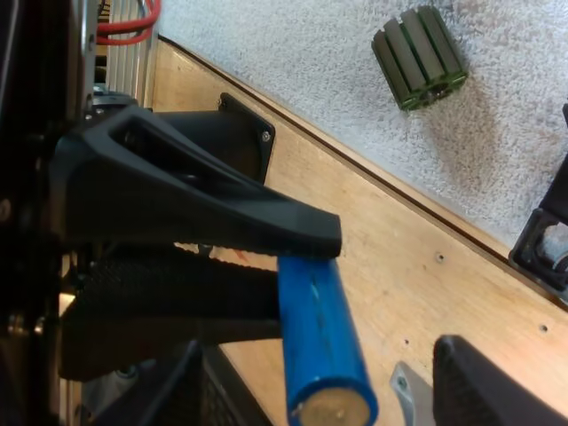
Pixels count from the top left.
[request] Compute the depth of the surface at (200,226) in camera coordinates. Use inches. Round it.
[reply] approx. 5 inches
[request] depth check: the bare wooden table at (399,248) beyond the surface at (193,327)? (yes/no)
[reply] yes
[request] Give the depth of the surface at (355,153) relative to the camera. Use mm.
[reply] approx. 372 millimeters
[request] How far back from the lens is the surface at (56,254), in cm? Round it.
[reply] approx. 15 centimeters
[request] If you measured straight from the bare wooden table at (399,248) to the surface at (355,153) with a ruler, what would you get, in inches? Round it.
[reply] approx. 3 inches
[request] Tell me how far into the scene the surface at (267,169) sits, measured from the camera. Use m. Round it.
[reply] approx. 0.45 meters
